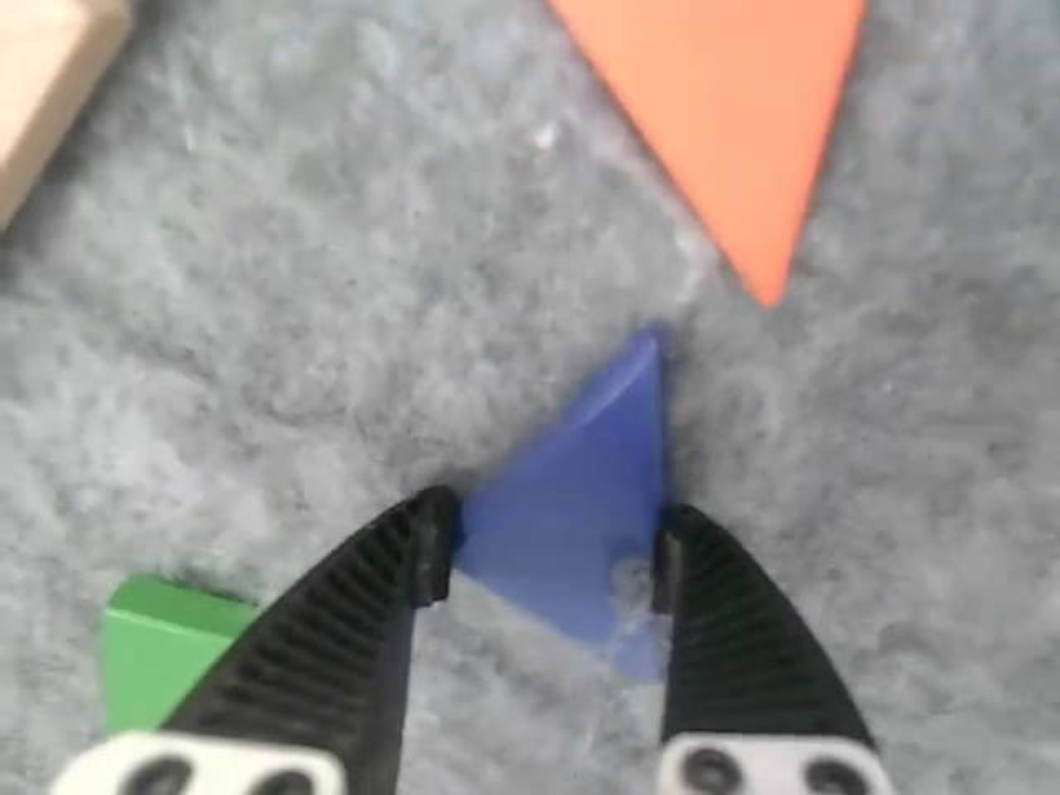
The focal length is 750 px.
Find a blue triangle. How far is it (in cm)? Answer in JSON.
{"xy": [580, 499], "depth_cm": 11.9}
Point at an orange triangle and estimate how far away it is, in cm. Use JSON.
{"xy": [731, 98], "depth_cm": 9.2}
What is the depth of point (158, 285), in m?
0.113
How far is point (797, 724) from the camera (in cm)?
8.2
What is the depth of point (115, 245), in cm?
11.0
